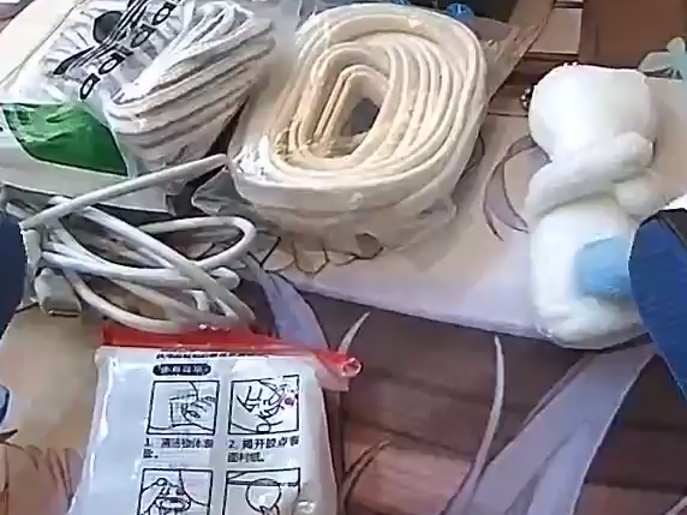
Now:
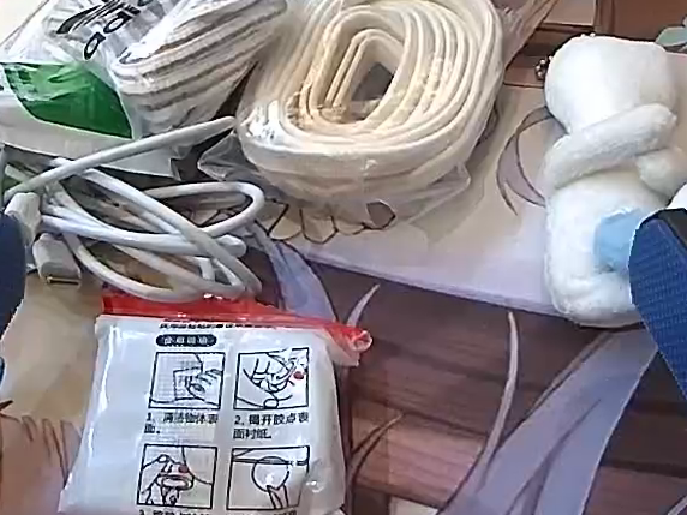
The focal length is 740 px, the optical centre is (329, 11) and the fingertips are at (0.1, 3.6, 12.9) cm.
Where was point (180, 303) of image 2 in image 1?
[176, 333]
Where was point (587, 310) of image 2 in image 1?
[569, 333]
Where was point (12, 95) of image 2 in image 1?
[11, 136]
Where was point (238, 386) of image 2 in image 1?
[232, 412]
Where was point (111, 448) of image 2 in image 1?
[111, 473]
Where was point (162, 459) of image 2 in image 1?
[160, 482]
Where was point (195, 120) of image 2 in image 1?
[188, 157]
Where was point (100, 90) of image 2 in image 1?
[96, 130]
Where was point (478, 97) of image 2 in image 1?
[463, 129]
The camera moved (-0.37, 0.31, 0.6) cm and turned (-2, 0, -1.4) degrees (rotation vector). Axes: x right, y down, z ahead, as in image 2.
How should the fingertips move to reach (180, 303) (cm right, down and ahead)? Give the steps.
Match in image 1: (176, 333)
Lens distortion: too large to triangulate
Depth ≈ 14.8 cm
Right of the camera ≈ -3.2 cm
Down from the camera ≈ 6.3 cm
Offset = (right, down, depth) − fingertips = (-3.2, 6.3, 14.8) − (0.1, 3.6, 12.9) = (-3.3, 2.7, 1.9) cm
Between the fingers? no
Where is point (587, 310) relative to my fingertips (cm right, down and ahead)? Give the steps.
Match in image 1: (569, 333)
Lens distortion: noticeable, but triangulation still works here
Corrected for the turn = (569, 333) rotated by (2, 0, 1.4) degrees = (558, 308)
Parallax in x = 558 − 587 = -29 px
Pixels from centre = 558 − 329 = 229 px
Depth = (focal length × move right − pixels from centre × move ahead) ÷ parallax = (740 × (-0.37) − 229 × 0.6) ÷ (-29) = (-273.8 − 137.4) ÷ (-29) = -411.2 ÷ (-29) = 14.2 cm
Right of the camera ≈ 5.5 cm
Down from the camera ≈ 6.4 cm
Offset = (right, down, depth) − fingertips = (5.5, 6.4, 14.2) − (0.1, 3.6, 12.9) = (5.4, 2.8, 1.3) cm
Between the fingers? no
